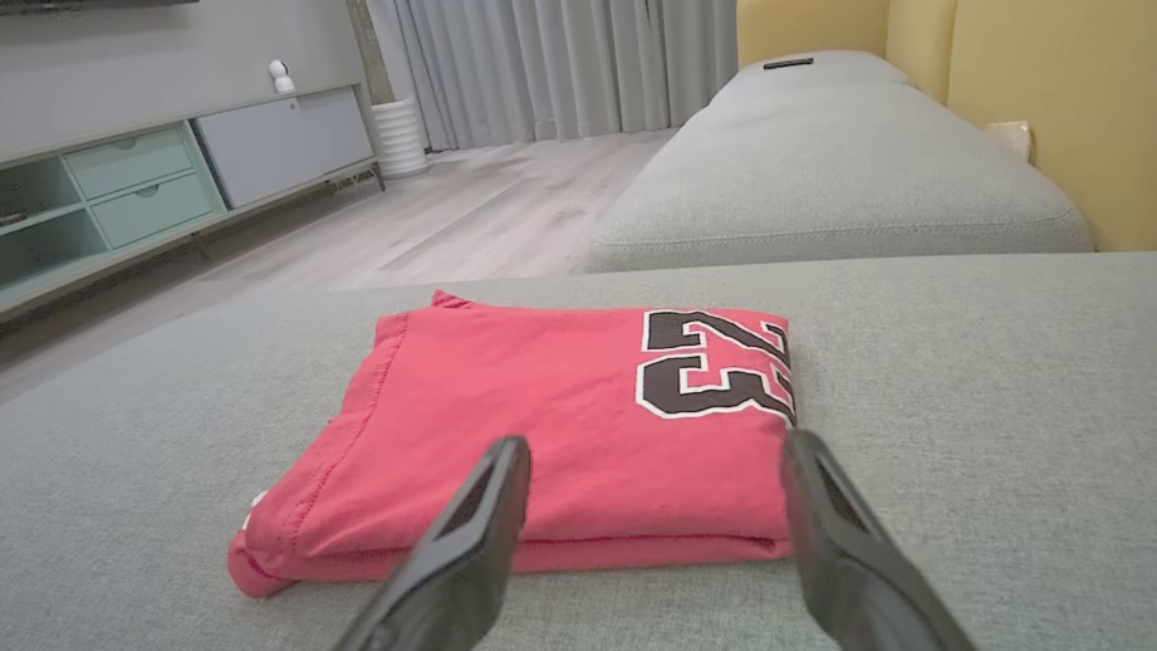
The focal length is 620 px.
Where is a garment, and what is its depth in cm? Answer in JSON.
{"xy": [569, 429], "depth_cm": 22.9}
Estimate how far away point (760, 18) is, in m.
2.580
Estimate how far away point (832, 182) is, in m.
0.694
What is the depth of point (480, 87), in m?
3.819
